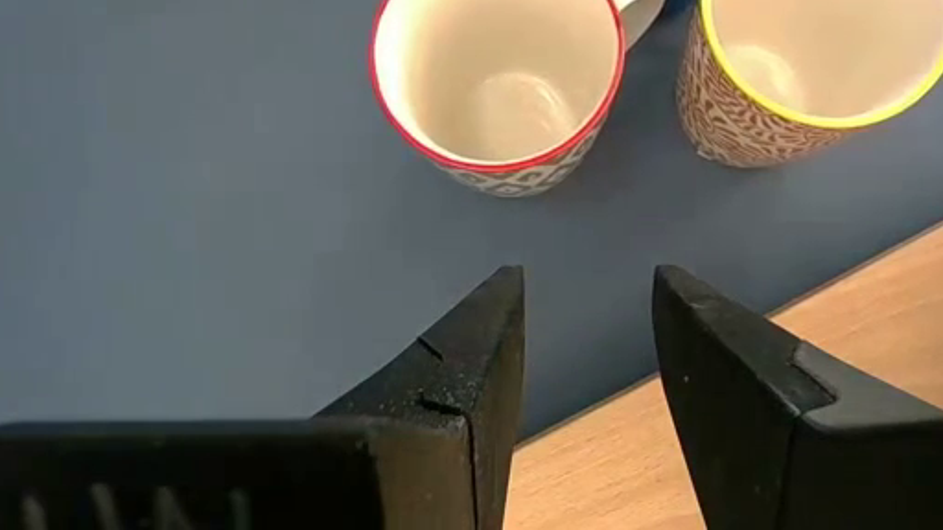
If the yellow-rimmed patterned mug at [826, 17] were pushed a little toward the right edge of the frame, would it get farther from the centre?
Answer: Yes
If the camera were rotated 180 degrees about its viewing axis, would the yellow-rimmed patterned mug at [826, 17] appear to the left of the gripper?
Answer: Yes
